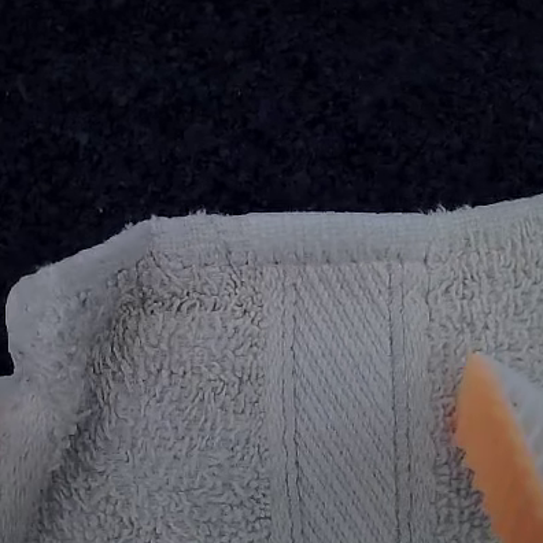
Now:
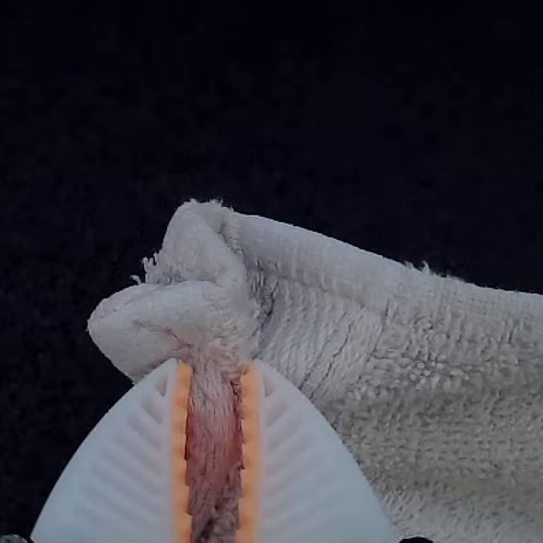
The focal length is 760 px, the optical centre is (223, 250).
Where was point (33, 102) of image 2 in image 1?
out of view
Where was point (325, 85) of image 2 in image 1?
out of view
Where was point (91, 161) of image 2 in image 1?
out of view
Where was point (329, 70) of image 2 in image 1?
out of view
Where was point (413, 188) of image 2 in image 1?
[485, 12]
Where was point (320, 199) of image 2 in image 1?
[326, 49]
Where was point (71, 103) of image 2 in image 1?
out of view
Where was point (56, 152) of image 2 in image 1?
out of view
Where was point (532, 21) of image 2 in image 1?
out of view
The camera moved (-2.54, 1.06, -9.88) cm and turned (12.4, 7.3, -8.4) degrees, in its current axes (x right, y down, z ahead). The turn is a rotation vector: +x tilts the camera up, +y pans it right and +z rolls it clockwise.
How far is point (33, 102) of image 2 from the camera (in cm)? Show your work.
Match in image 1: out of view, so can't triangulate
Depth by eye ≈ 23.8 cm
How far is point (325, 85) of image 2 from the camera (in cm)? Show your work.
Match in image 1: out of view, so can't triangulate
Depth by eye ≈ 24.7 cm
